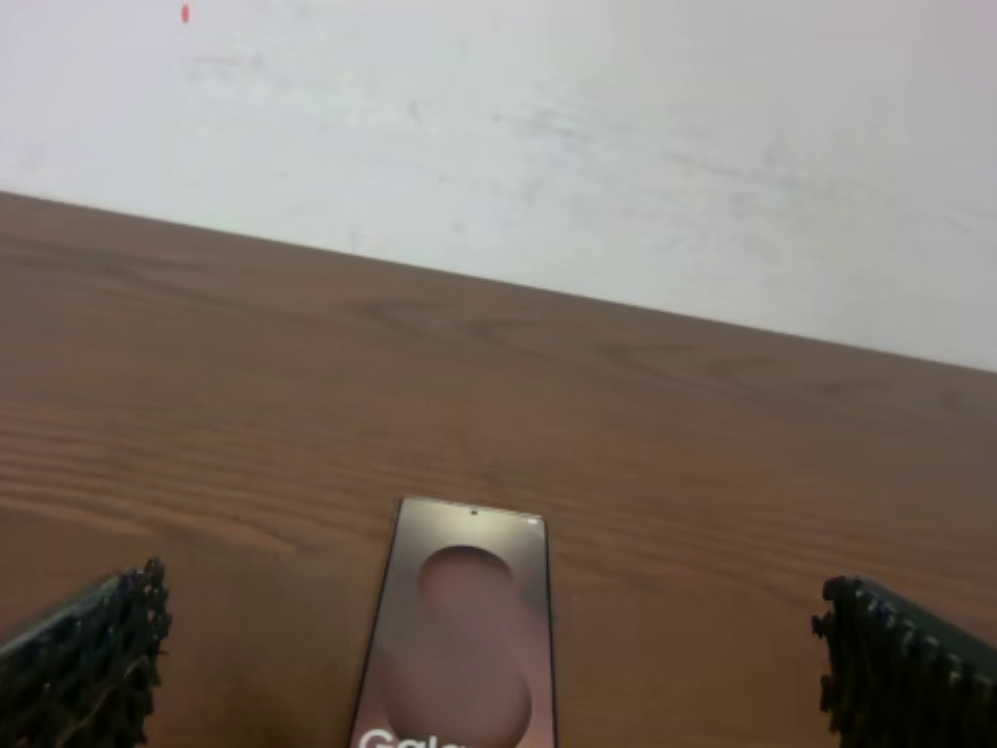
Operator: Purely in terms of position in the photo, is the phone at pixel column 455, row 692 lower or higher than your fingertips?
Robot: lower
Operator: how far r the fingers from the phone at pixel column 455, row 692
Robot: 0.197 metres
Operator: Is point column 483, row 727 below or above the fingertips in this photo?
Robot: below
